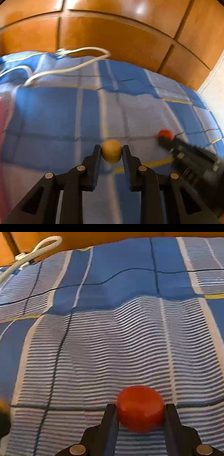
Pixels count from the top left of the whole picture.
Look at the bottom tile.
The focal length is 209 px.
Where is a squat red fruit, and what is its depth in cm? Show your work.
Pixel: (141, 408)
Opposite edges: (116, 409), (164, 409)
Apparent span = 164 − 116 = 48 px
Real span ≈ 2.7 cm
Distance from the camera = focal length × real span / apparent span = 209 × 2.7 / 48 = 11.8 cm
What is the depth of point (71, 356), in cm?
16.9
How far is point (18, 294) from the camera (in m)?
0.253
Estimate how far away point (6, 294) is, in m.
0.259
